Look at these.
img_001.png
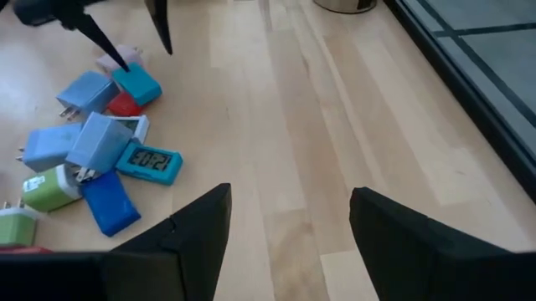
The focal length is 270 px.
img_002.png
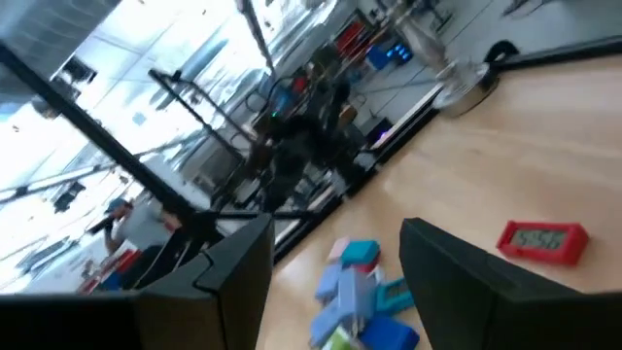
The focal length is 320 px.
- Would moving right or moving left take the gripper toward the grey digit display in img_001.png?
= left
